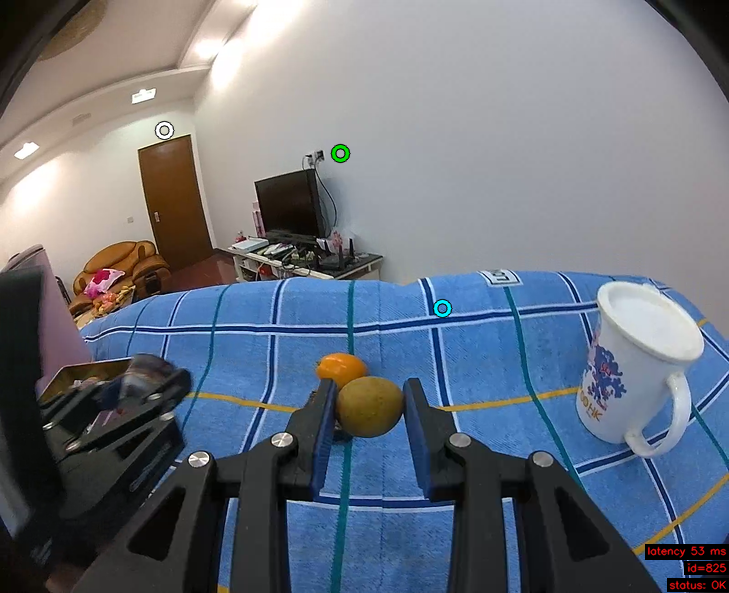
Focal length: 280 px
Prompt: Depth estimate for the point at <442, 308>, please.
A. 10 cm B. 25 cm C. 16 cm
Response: B

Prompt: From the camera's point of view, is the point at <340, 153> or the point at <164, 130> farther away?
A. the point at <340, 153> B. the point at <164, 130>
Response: B

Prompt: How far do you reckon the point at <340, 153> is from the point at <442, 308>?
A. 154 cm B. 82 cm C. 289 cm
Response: A

